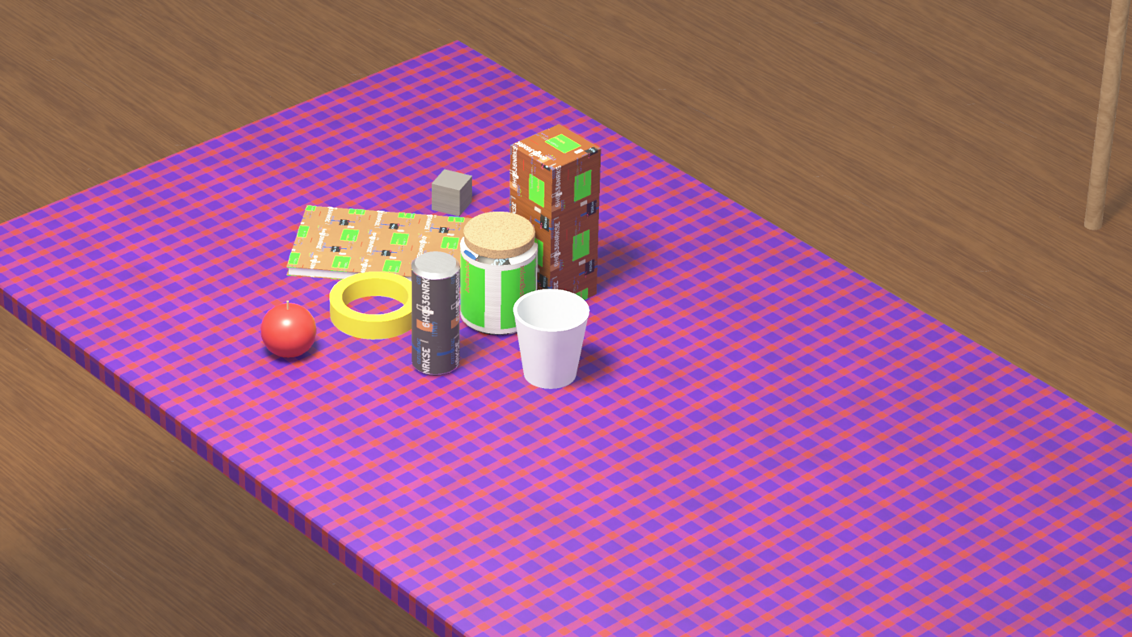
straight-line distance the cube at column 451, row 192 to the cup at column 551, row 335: 0.39 meters
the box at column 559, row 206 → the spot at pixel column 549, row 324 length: 0.13 meters
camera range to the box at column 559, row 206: 3.79 meters
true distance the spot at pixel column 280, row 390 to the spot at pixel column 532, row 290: 0.31 meters
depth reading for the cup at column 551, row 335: 3.69 meters
